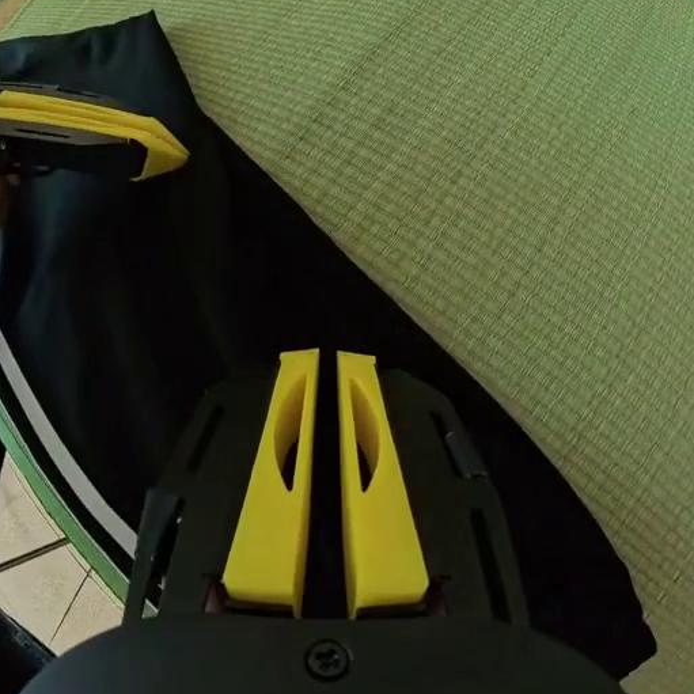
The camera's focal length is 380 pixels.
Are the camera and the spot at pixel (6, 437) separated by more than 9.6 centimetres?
Yes

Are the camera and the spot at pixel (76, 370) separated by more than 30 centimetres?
No

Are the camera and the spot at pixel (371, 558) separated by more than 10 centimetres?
No

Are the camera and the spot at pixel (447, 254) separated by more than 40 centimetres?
No

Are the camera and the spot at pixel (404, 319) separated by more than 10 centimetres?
Yes

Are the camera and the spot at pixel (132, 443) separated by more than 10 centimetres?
Yes

